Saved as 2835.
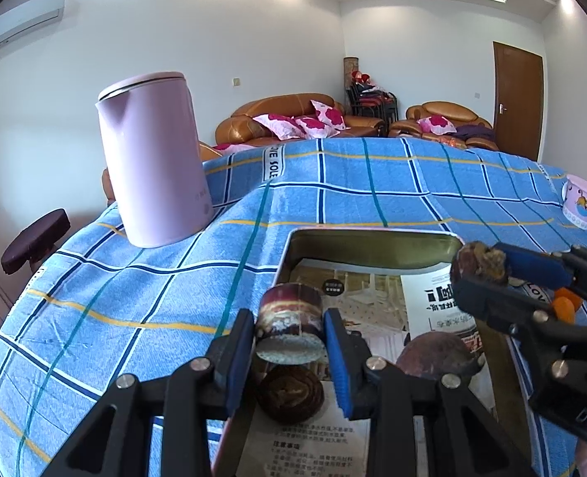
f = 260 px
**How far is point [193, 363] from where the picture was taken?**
0.07 m

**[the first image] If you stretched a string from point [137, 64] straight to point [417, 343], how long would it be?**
2.46 m

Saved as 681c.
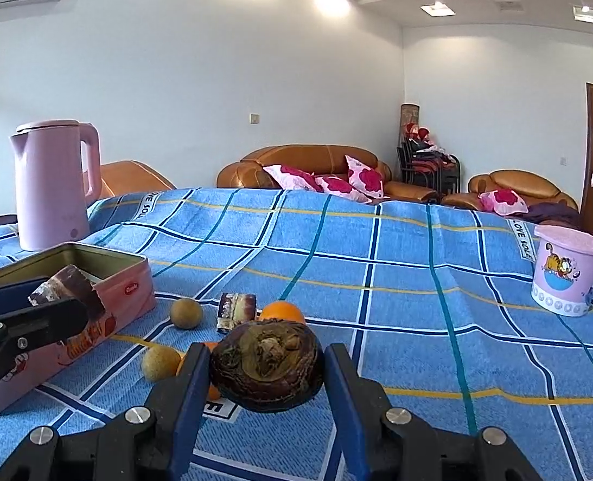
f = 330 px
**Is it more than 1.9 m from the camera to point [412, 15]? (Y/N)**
Y

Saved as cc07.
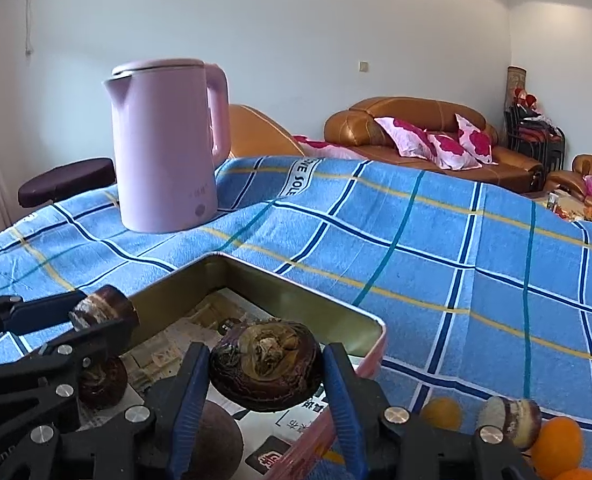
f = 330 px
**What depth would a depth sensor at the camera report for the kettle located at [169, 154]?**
0.36 m

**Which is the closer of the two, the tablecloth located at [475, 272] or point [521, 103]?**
The tablecloth located at [475, 272]

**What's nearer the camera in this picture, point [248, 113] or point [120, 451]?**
Point [120, 451]

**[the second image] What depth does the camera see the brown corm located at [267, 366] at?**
0.11 m

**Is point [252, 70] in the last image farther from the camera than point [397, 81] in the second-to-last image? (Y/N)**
N

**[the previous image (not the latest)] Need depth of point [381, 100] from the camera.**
3.97 m

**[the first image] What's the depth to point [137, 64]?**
1.46 m

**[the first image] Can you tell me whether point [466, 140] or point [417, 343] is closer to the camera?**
Point [417, 343]

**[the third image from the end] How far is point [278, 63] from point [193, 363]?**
3.41 m

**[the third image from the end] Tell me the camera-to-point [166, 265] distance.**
0.26 m

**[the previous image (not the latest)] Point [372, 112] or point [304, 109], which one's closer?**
Point [304, 109]

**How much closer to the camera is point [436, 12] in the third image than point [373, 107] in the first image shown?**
0.85 m

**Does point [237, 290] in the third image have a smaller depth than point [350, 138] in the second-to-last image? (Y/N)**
Y

